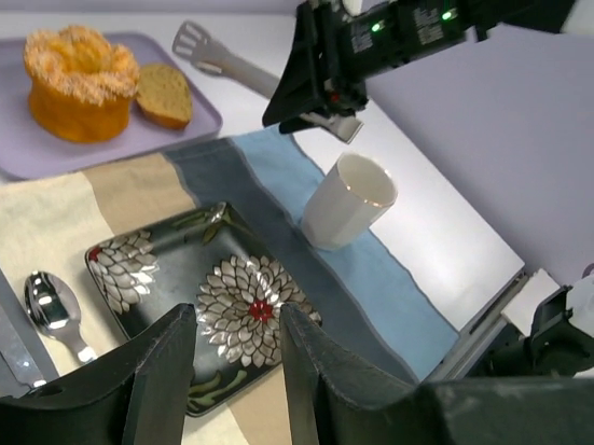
The depth at the white cup is four hundred seventy millimetres.
The length of the white cup is about one hundred twenty-four millimetres.
The white cup has a width of seventy-seven millimetres.
The dark floral plate lies at roughly four hundred twenty-five millimetres from the camera.
